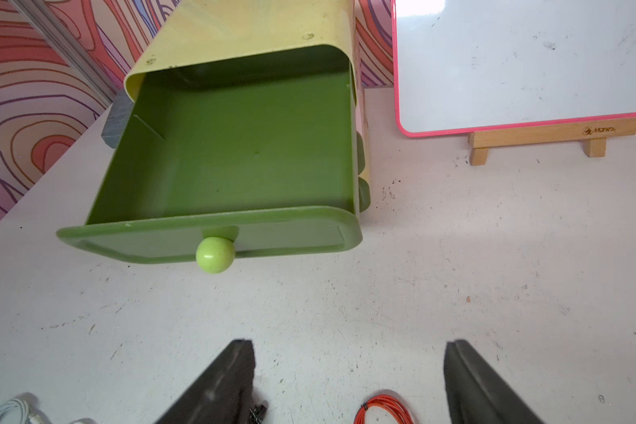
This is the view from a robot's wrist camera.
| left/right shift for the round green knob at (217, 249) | 9.3 centimeters left. |
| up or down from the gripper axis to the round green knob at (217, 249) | Down. |
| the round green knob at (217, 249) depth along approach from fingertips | 8.7 centimeters. |
